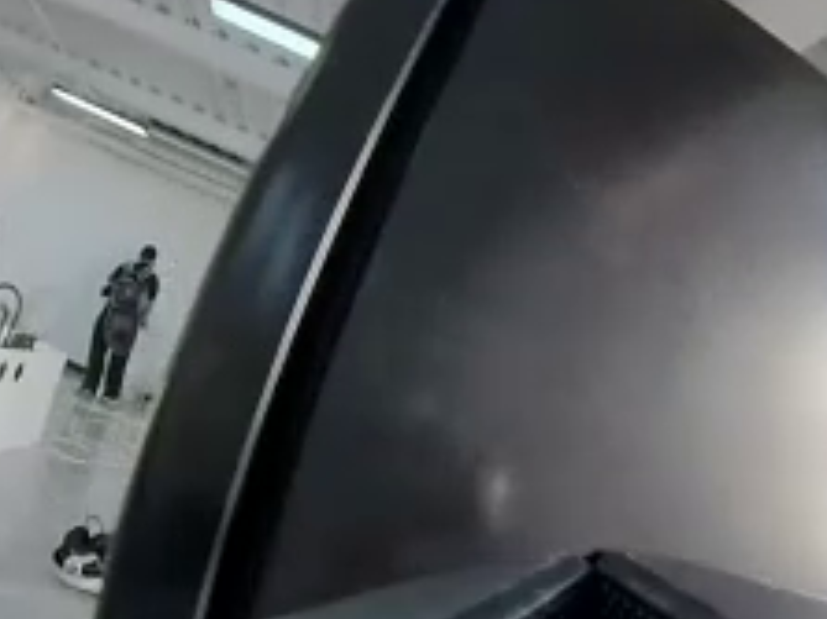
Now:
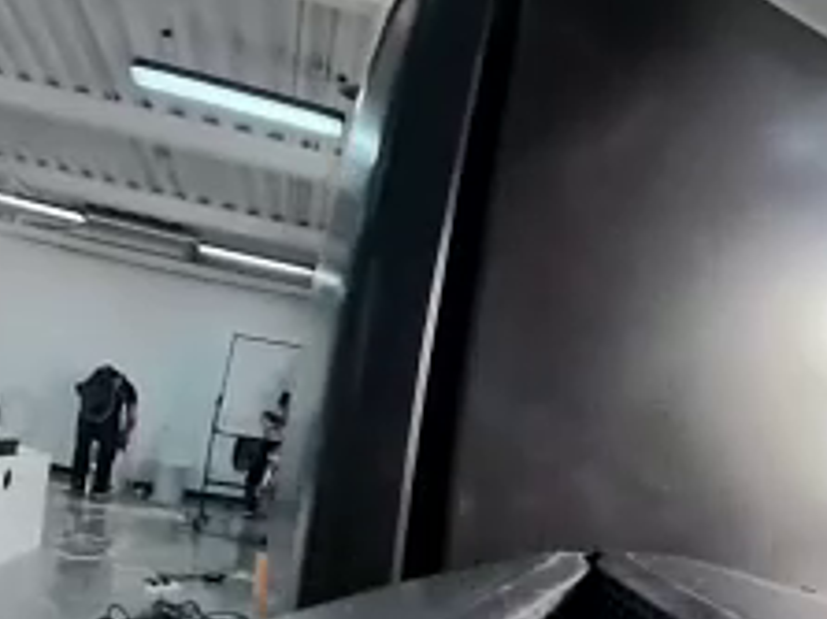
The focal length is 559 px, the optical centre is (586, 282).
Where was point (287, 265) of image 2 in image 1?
hidden
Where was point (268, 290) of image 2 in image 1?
hidden
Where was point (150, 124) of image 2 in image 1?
[223, 54]
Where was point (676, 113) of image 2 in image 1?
[643, 221]
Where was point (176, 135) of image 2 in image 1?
[246, 69]
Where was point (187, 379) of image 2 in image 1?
hidden
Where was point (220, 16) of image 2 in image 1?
out of view
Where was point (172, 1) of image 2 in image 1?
out of view
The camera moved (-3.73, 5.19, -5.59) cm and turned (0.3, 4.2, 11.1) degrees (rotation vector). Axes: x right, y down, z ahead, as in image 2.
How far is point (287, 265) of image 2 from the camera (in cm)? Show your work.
Match in image 1: hidden, so can't triangulate
Depth by eye ≈ 483.4 cm
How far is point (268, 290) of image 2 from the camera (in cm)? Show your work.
Match in image 1: hidden, so can't triangulate
Depth by eye ≈ 476.7 cm
